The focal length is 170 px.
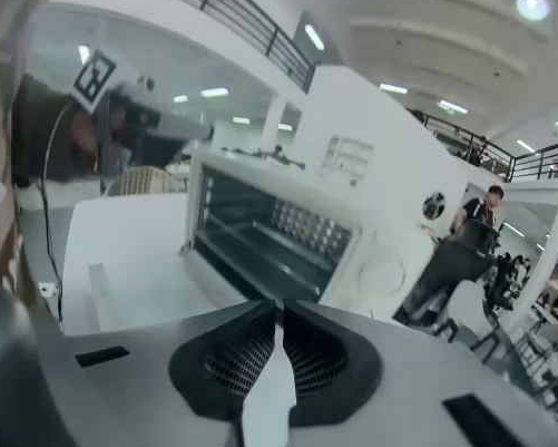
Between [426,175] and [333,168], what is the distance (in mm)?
1866

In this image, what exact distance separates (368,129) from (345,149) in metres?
0.60

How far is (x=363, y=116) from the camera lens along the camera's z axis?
2.77m

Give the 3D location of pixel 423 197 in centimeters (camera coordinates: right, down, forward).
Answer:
(280.9, -47.3, 263.6)

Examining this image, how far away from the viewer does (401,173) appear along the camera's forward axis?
2744 millimetres

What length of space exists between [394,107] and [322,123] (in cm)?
152.2

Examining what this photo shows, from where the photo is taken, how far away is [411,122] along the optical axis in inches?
95.23

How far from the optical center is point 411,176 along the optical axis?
8.773 feet

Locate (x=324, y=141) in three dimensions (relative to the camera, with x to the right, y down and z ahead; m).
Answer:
(0.963, -1.732, 3.237)

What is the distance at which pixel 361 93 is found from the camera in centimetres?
266.1

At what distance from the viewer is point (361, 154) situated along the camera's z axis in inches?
117.51

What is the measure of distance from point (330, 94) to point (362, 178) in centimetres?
196.0

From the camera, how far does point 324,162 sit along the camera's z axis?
3.35 metres

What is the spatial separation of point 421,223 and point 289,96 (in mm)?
3787

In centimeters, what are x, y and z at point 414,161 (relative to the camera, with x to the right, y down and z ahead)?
(261.2, -117.7, 257.8)

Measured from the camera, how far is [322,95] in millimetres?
3031

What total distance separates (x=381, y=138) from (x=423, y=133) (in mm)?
884

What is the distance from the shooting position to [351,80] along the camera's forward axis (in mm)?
2677
